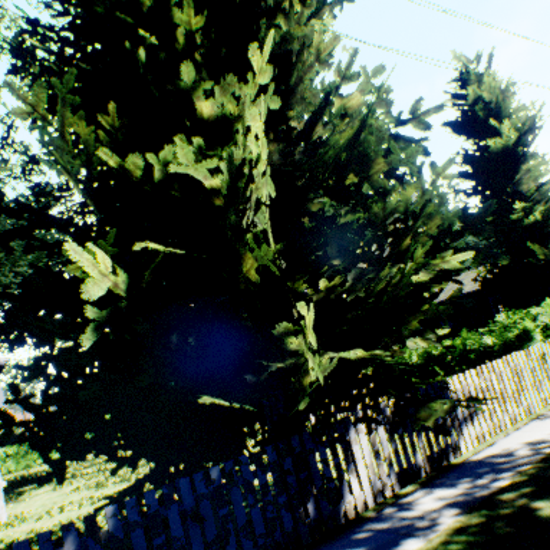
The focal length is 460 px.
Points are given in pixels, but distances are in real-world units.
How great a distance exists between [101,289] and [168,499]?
2330mm

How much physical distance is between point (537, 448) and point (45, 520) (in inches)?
456

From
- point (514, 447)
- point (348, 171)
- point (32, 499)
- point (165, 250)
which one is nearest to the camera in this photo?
point (165, 250)

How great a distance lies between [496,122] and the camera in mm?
30412

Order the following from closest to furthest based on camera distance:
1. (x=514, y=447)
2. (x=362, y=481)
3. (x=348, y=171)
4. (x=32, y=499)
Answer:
(x=348, y=171) < (x=362, y=481) < (x=514, y=447) < (x=32, y=499)

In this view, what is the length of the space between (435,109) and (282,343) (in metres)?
4.14

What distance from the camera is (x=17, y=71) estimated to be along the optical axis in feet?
55.9

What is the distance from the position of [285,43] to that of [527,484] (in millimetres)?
6596

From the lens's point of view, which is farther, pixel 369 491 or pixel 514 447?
pixel 514 447

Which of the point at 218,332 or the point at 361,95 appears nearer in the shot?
the point at 218,332

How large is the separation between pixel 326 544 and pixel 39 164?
17747 mm

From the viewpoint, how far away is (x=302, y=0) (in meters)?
6.33

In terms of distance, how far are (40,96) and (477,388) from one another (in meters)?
7.98

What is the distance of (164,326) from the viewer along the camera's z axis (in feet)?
15.8

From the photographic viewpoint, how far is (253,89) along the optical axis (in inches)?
221

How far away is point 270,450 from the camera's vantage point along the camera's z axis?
5.57 m

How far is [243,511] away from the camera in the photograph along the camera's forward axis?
5.14 meters

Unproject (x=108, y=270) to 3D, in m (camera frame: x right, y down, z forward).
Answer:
(-1.55, -0.03, 4.33)

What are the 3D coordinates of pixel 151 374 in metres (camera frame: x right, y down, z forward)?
(-1.20, 0.98, 4.49)

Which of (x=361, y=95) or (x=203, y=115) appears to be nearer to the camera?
(x=203, y=115)

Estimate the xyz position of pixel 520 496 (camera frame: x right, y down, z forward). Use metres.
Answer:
(2.80, 2.52, 5.07)

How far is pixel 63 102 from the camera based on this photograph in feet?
16.0

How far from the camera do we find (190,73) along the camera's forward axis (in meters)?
5.56
